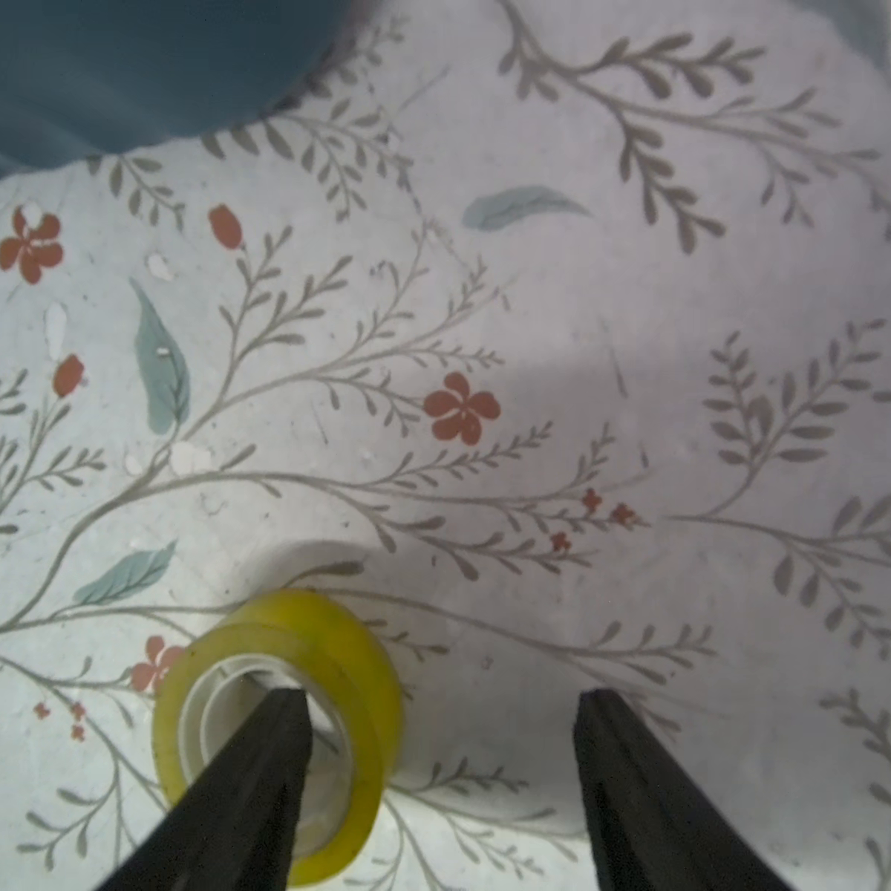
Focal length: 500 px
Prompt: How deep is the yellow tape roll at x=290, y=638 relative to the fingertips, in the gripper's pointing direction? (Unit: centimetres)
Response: ~0.6 cm.

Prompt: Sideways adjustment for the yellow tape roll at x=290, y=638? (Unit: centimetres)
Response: Left: 2.9 cm.

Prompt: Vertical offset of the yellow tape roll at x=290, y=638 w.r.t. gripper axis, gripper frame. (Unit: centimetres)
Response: Up: 1.4 cm.

